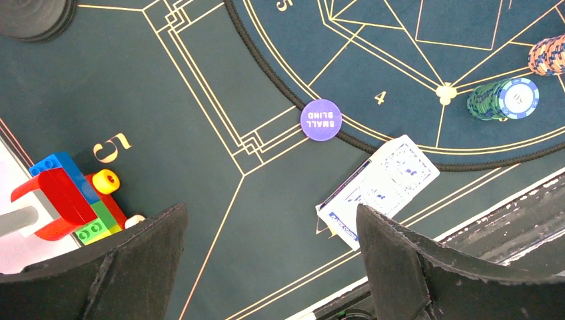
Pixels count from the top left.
Q: Which side of the purple disc @ (320, 117), right or left from the camera's view, can a gripper come in from sideways with no risk of bumping the yellow disc @ (104, 179)?
[a] right [b] left
A: a
Q: As a shutter curtain closes across the frame starting from the right, which is hidden last, the yellow disc @ (104, 179) or the purple disc @ (320, 117)?
[a] the purple disc [b] the yellow disc
A: b
